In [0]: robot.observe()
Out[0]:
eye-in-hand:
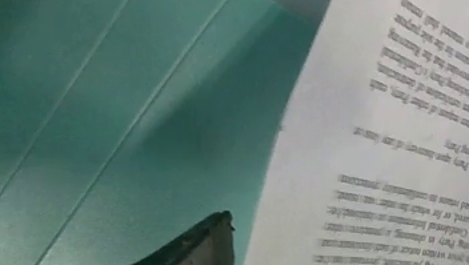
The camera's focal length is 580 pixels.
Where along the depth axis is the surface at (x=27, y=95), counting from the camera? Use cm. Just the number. 10.4
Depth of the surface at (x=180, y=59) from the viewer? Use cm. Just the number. 12.1
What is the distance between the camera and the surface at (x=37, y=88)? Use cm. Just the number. 10.4
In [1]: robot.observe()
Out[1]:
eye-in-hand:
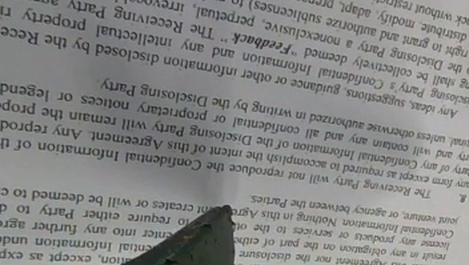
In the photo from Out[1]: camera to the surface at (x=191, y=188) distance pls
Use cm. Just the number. 15.5
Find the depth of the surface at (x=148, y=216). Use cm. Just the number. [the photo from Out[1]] 15.6
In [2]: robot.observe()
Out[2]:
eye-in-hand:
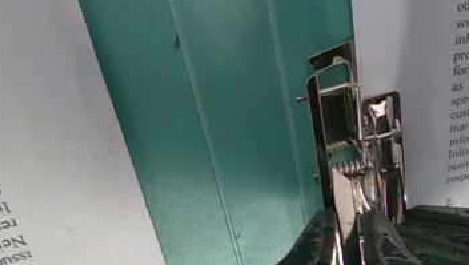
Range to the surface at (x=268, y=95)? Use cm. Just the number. 13.7
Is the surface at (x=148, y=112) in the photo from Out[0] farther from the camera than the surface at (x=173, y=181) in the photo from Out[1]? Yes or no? No
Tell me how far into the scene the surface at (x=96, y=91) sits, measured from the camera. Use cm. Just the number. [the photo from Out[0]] 11.3
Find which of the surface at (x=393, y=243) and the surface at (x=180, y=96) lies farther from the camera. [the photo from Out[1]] surface at (x=393, y=243)
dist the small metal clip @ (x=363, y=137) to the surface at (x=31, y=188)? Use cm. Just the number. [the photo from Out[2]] 7.7
